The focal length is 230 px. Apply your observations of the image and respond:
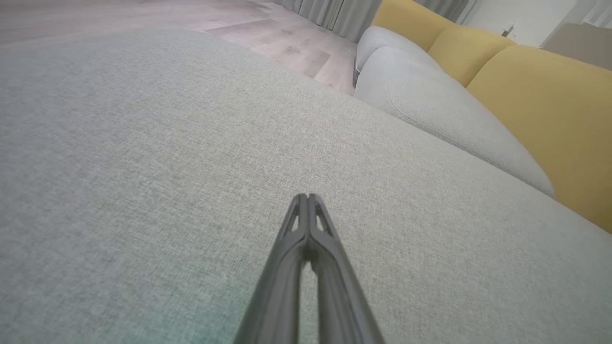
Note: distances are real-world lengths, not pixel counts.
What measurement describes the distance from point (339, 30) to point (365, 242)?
3645mm

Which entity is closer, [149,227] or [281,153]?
[149,227]

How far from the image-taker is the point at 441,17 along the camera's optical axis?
7.302 ft

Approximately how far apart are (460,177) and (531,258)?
106 mm

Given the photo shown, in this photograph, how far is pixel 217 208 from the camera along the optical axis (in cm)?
14.1

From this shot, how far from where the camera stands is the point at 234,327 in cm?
10.6

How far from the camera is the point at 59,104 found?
15.4 cm

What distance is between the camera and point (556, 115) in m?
0.76

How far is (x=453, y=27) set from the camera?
200.6 centimetres

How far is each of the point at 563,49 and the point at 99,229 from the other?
204.6cm

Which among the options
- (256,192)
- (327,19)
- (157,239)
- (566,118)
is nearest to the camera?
(157,239)

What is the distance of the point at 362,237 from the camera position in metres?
0.16

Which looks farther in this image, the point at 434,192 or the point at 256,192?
the point at 434,192

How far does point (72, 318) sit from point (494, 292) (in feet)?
0.82

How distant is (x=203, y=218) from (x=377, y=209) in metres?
0.12

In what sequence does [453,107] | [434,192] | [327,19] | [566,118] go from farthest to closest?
[327,19]
[566,118]
[453,107]
[434,192]

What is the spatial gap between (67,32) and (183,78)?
3.829 feet

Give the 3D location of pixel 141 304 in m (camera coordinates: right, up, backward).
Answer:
(-0.073, -0.054, -0.101)

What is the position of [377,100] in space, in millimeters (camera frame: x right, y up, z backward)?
(208, 243, -687)

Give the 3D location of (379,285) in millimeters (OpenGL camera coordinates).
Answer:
(45, -63, -143)

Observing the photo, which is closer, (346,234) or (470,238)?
(346,234)

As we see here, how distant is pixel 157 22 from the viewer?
1.24 meters

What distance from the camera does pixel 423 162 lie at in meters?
0.27
